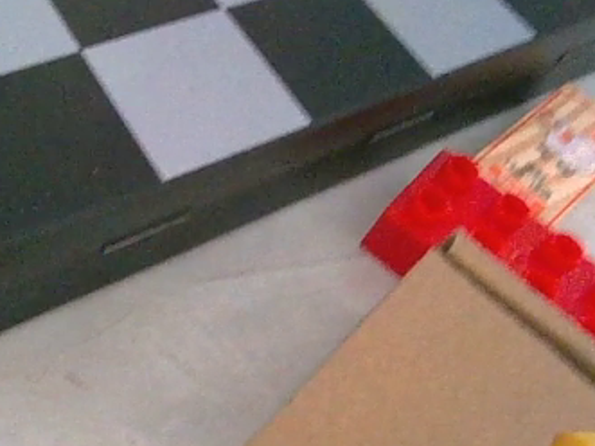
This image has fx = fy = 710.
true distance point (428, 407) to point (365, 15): 105 millimetres
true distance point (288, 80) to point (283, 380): 73 millimetres
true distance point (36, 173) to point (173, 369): 59 millimetres
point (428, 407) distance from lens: 134 millimetres
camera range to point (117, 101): 152 millimetres
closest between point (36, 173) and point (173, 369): Point (36, 173)
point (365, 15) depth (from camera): 191 millimetres
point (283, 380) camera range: 174 millimetres
